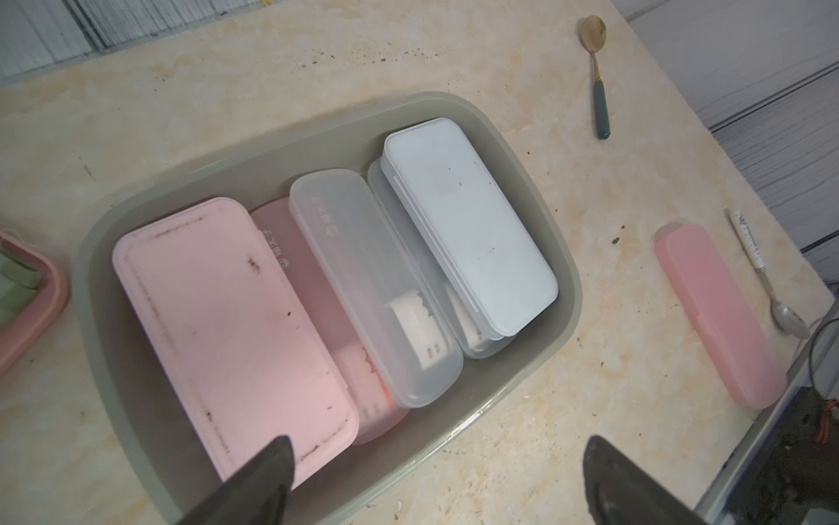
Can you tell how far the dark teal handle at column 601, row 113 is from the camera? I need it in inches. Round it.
16 inches
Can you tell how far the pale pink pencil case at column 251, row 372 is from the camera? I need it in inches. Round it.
8 inches
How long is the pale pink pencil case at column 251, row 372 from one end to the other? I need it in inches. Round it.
8 inches
